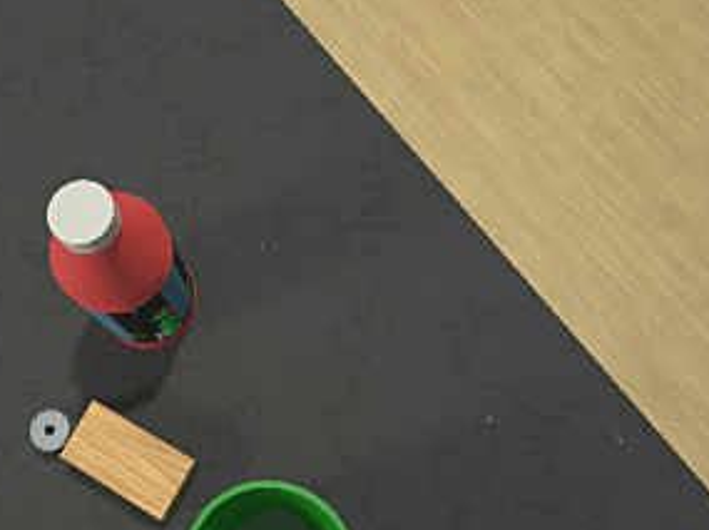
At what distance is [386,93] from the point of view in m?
1.335

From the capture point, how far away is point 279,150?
18.58 inches

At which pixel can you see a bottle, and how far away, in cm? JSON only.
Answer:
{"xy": [120, 265], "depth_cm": 31.0}

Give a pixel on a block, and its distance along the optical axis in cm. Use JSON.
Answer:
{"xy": [130, 461], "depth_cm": 37.9}

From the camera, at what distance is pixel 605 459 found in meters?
0.428

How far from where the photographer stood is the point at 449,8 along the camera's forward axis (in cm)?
139.9

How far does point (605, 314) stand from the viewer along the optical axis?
1237mm

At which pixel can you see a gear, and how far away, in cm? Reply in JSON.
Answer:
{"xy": [53, 431], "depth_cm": 40.1}

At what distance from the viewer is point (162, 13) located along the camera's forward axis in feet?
1.637

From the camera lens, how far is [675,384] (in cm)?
121.1

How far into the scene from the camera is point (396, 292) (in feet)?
1.470
